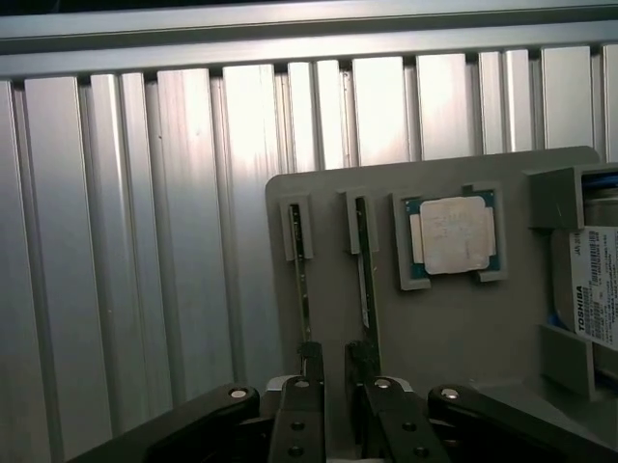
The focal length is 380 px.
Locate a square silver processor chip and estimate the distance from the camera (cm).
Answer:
[453, 234], 21.7 cm

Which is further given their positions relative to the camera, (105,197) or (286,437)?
(105,197)

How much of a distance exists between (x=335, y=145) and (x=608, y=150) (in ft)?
0.577

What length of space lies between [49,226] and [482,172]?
0.269m

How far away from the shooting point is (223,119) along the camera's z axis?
239 mm

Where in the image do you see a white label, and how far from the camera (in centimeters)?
(591, 281), 19.7 centimeters

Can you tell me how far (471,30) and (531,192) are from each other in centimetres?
10.9

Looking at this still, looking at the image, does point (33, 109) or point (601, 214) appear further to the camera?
point (33, 109)

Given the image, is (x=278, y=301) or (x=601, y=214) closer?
(x=601, y=214)

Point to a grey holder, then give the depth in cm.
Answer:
(445, 337), 23.4 cm

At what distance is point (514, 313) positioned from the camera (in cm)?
23.5

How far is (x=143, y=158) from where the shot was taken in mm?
234

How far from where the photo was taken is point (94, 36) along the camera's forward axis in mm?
229

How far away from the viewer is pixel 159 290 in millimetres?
237

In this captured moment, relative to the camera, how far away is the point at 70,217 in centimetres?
23.3

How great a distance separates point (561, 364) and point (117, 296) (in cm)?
27.0

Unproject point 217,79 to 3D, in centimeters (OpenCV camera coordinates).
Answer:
(-5.7, -9.9, 23.8)

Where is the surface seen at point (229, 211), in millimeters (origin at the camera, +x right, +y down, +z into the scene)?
(-49, -15, 239)

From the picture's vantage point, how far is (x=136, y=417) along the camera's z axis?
238 millimetres

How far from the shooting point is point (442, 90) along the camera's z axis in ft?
0.779
